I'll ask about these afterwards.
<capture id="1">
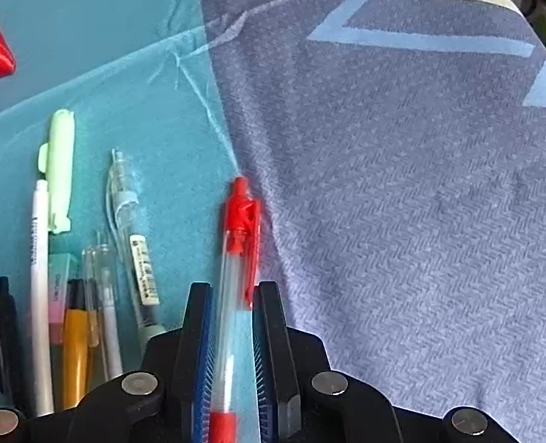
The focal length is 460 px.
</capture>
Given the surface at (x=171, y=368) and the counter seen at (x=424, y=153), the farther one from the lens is the counter seen at (x=424, y=153).
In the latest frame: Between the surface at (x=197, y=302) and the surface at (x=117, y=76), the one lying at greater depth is the surface at (x=117, y=76).
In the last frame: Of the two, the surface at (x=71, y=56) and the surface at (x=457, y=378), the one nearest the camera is the surface at (x=457, y=378).
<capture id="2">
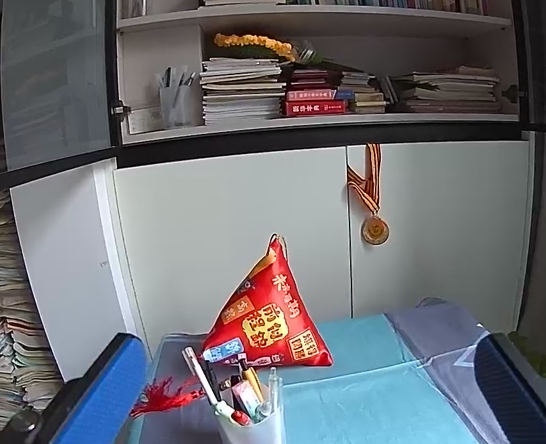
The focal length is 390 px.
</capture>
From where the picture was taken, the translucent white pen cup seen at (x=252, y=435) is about 36 centimeters away.
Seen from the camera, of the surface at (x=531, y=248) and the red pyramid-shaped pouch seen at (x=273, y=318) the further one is the surface at (x=531, y=248).
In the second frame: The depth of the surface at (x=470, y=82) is 95 centimeters.
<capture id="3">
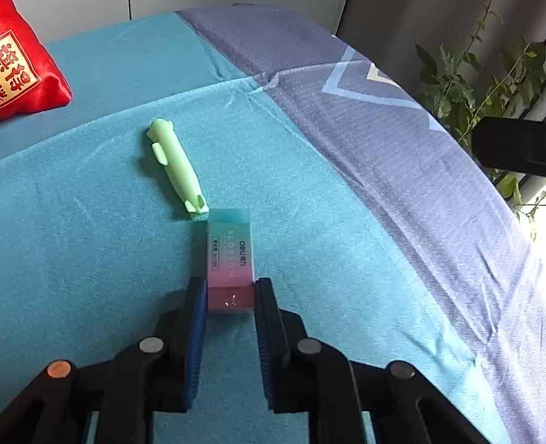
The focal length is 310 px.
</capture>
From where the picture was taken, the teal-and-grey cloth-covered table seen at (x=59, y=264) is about 12 centimeters away.
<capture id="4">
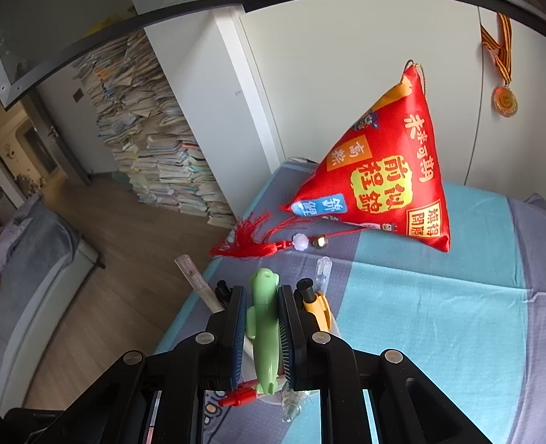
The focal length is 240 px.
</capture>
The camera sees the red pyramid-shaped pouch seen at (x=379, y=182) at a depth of 21 centimeters.
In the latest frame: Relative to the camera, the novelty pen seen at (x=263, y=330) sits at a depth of 11 centimeters.
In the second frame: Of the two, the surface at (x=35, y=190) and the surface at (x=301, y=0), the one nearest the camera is the surface at (x=35, y=190).
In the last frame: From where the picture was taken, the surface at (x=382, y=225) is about 25 centimeters away.
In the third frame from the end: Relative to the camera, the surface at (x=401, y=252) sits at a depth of 92 centimeters.
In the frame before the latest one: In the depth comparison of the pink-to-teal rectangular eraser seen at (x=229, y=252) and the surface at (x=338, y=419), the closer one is the surface at (x=338, y=419).
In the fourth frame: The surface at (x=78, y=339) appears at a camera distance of 84 centimeters.
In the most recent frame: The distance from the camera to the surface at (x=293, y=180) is 41 centimeters.
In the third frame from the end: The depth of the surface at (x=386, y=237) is 88 centimeters.
